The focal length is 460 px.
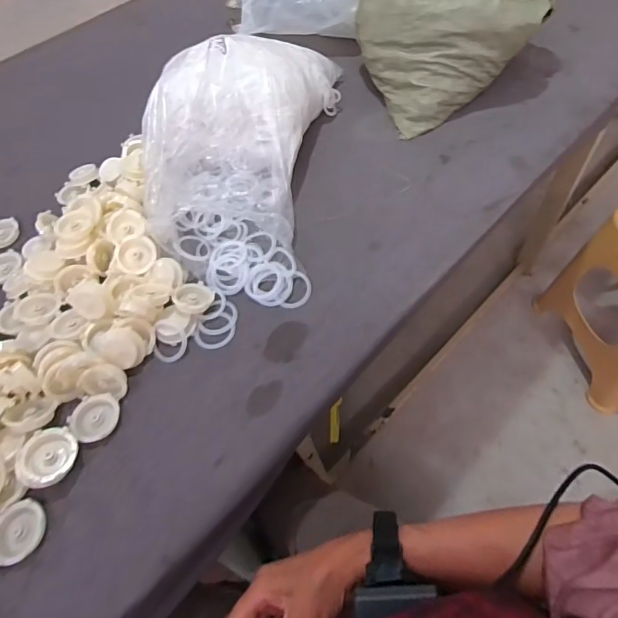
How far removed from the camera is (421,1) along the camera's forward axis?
0.692 m

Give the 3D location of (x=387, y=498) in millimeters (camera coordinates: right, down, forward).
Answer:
(196, 454, 1216)

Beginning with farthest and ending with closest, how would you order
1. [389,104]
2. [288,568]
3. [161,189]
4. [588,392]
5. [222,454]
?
[588,392] → [389,104] → [161,189] → [222,454] → [288,568]

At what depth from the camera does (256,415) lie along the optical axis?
0.603 m

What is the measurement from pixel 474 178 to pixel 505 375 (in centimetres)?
71.7

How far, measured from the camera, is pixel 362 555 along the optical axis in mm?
443

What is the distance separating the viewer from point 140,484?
0.579 meters

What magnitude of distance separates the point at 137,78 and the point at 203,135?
26.46 inches

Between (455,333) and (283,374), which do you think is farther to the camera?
(455,333)

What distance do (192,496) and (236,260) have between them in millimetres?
316

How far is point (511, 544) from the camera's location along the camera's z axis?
413mm

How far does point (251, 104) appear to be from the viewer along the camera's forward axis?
69.1 centimetres

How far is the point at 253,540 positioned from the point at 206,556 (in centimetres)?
13.5

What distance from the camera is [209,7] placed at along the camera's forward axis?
1.206 metres

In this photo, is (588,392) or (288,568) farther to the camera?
(588,392)

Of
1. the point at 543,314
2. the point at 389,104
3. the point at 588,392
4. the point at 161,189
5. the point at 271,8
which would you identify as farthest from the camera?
the point at 543,314

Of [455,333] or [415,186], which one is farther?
[455,333]

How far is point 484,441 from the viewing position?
1220mm

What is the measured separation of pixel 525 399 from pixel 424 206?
77.1 cm

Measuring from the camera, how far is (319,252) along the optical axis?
705mm

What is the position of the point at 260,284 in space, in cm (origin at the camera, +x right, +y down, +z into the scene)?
(-7.1, -4.2, 68.6)

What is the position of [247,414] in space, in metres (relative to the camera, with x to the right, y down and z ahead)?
(-0.076, 0.125, 0.607)

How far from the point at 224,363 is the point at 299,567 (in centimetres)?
26.8
